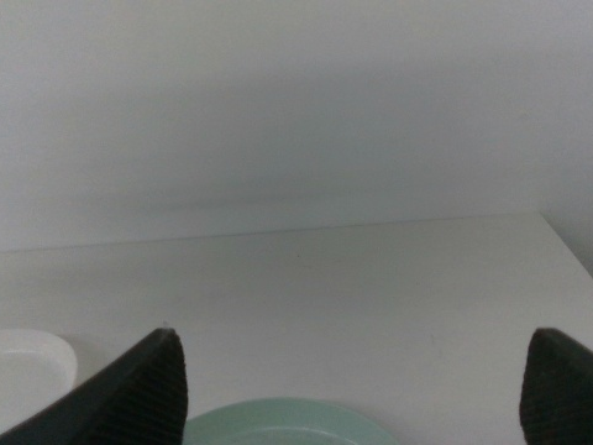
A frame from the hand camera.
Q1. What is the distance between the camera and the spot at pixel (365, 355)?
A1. about 43.1 centimetres

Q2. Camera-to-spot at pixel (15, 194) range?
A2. about 67.0 centimetres

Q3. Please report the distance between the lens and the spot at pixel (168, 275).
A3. about 59.7 centimetres

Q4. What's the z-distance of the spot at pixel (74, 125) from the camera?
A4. about 63.2 centimetres

